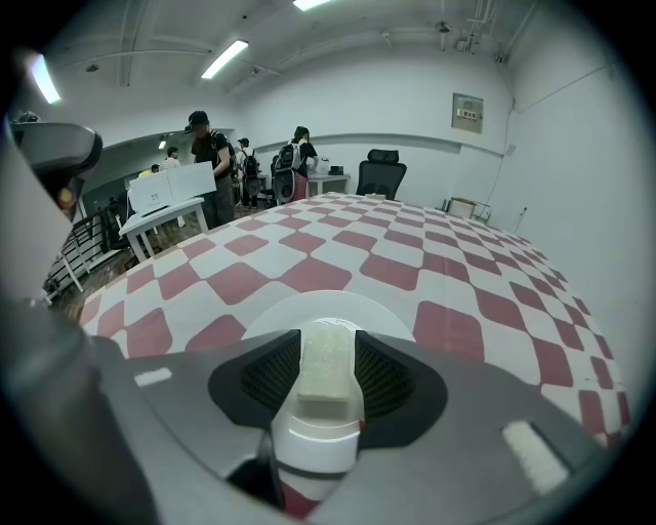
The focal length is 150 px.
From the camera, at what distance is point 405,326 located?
0.131m

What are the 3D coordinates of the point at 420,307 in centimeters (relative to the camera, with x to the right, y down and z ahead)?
(10.9, 5.7, 16.3)

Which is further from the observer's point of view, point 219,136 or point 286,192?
point 286,192

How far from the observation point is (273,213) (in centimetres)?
45.4

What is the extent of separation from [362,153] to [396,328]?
2.949 metres

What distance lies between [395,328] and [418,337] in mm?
29

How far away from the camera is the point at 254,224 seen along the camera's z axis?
38.2cm

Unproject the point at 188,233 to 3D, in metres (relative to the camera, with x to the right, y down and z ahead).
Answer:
(-2.479, -0.444, 2.196)

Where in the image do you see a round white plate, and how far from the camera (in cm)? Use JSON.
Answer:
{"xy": [309, 310], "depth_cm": 15.4}

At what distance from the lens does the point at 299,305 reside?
0.517 ft

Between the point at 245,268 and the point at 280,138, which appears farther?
the point at 280,138

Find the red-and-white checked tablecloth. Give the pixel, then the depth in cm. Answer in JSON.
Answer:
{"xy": [431, 276], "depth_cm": 21.0}

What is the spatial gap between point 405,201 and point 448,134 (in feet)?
4.021

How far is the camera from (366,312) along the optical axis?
0.498ft

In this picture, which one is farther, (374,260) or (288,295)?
(374,260)

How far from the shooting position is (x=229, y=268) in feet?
0.722

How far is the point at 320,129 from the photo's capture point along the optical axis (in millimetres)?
2389

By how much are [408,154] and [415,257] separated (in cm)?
260.4

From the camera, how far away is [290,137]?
275.1 centimetres
